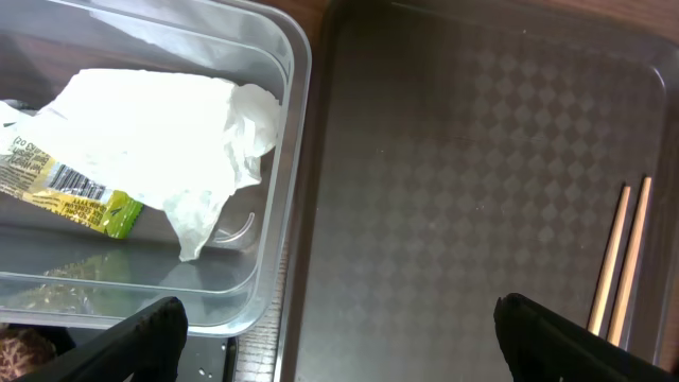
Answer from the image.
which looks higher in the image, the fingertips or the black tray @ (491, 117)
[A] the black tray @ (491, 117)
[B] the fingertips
A
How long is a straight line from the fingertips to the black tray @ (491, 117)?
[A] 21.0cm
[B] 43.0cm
A
